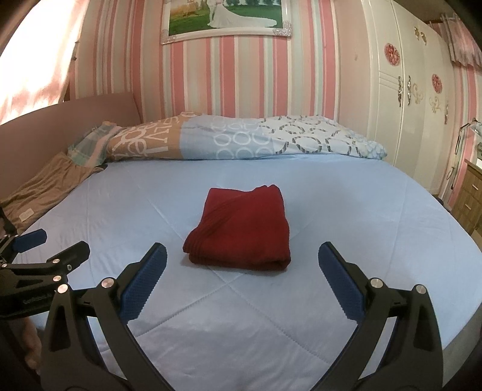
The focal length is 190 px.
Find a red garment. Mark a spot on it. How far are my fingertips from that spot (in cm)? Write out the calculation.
Where the fingertips would meet: pixel (242, 243), depth ≈ 12.9 cm
Red garment: pixel (241, 228), depth ≈ 38.5 cm
Forward = object depth - fingertip depth = 38.5 - 12.9 = 25.6 cm
Right of the fingertips ≈ -0.1 cm
Down from the fingertips ≈ 3.9 cm
Total distance = sqrt(forward^2 + right^2 + down^2) = sqrt(25.6^2 + (-0.1)^2 + 3.9^2) = 25.9 cm
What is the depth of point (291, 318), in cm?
24.9
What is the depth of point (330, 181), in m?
0.704
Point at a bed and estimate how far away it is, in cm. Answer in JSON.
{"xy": [376, 210], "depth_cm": 50.8}
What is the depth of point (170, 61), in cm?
149.0
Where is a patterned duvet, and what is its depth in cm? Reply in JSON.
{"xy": [241, 138], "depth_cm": 94.1}
